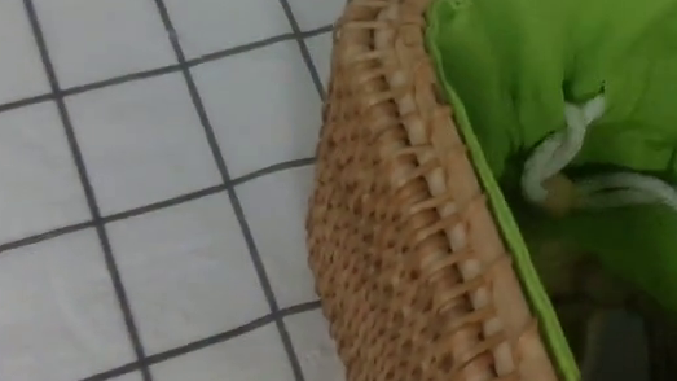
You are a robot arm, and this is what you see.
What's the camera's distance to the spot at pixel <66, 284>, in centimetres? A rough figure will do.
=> about 38 centimetres
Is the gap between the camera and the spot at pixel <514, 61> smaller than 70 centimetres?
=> yes
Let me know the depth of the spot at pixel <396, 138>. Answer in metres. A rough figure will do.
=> about 0.26 metres
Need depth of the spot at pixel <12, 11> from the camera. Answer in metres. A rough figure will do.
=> about 0.42 metres
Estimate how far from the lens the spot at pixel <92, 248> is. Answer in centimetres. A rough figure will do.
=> about 38 centimetres
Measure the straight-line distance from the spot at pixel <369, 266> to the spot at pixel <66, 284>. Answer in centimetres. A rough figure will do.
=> about 12 centimetres
